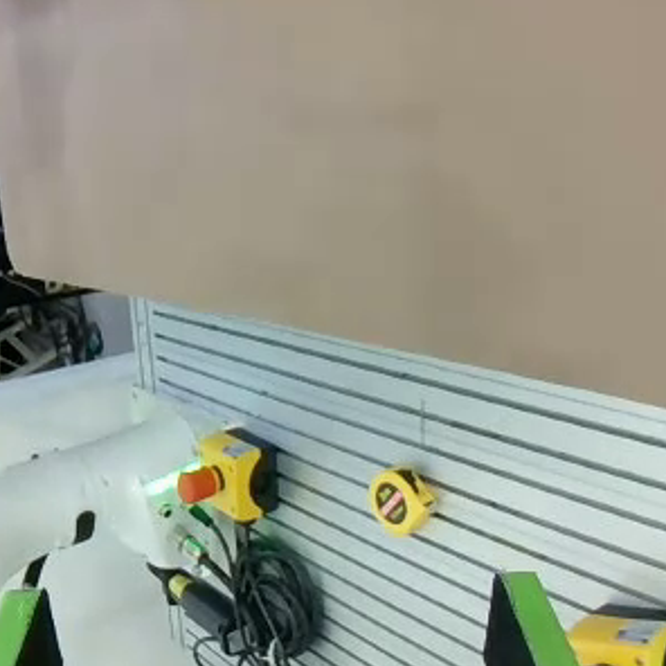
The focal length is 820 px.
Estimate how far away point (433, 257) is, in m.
0.466
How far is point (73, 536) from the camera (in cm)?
91.6
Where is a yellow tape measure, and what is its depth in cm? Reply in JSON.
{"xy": [401, 500], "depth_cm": 71.3}
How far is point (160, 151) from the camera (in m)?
0.679
